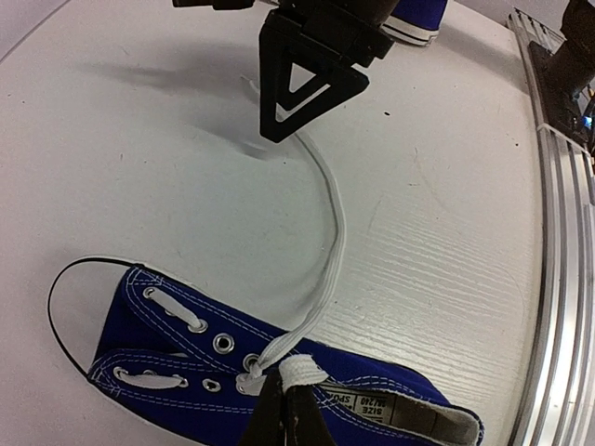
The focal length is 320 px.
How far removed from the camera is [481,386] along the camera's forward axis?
0.589 ft

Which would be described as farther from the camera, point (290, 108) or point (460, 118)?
point (460, 118)

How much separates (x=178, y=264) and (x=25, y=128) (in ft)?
0.79

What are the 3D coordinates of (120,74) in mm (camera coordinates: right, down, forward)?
(-175, -147, 273)

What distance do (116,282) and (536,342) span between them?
0.31 metres

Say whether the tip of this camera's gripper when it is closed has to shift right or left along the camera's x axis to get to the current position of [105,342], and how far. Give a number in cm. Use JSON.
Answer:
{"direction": "left", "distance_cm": 9.9}

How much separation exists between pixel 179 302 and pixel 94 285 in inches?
2.17

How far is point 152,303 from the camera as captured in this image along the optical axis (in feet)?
0.48

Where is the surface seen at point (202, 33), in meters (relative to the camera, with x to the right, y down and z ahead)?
(-0.097, -0.203, 0.302)

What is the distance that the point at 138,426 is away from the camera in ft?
0.52

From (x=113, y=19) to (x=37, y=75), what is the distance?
12.4 centimetres

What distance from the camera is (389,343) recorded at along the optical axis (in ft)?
0.63

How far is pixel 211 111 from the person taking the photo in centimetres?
25.6

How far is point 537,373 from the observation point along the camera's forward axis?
176mm

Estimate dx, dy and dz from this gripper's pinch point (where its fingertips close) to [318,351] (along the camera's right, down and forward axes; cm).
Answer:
(1.3, 1.0, 4.2)

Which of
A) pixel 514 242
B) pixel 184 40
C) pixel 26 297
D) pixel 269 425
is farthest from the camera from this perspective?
pixel 184 40

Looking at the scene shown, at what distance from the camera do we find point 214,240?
212 millimetres

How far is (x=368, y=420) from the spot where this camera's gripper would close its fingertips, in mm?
74

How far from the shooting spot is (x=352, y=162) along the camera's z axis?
0.24m

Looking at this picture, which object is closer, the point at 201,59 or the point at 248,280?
the point at 248,280

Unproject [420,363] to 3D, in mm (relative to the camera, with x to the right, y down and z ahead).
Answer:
(89, 99, 186)

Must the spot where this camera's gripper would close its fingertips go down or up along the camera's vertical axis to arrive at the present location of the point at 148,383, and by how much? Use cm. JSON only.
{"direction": "down", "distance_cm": 3.4}

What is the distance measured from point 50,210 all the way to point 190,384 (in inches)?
7.35

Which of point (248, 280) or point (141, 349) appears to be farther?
point (248, 280)

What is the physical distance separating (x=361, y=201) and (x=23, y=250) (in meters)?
0.28

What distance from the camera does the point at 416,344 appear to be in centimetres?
19.2

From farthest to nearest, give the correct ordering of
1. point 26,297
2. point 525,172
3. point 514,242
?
point 525,172 → point 514,242 → point 26,297
